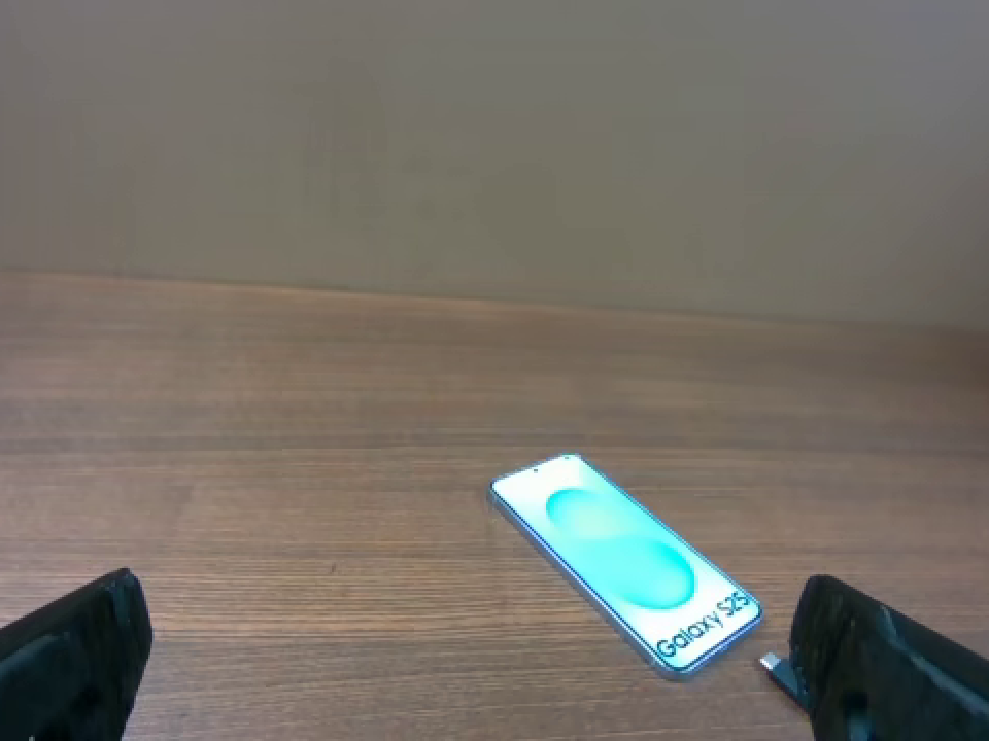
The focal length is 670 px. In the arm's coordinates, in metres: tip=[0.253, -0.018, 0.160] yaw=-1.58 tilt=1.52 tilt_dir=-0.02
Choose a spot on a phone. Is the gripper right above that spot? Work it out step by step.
Phone: at (670, 600)
Where the gripper would land: below the image
Gap right in the image: about 0.115 m
Gap up in the image: about 0.164 m
Image right, in the arm's axes = (cos(yaw), sin(yaw)) = (cos(-1.58), sin(-1.58)) = (-0.009, -1.000)
Image up, in the arm's axes = (-sin(yaw), cos(yaw)) = (1.000, -0.009)
Move = gap right * image right + gap up * image up = 0.115 * (-0.009, -1.000) + 0.164 * (1.000, -0.009) = (0.163, -0.116) m
Target = tip + move = (0.253, -0.018) + (0.163, -0.116) = (0.416, -0.134) m
Length of the move = sqrt(0.163^2 + (-0.116)^2) = 0.200 m
Lined up (within 0.02 m)? 0.200 >= 0.02, so no
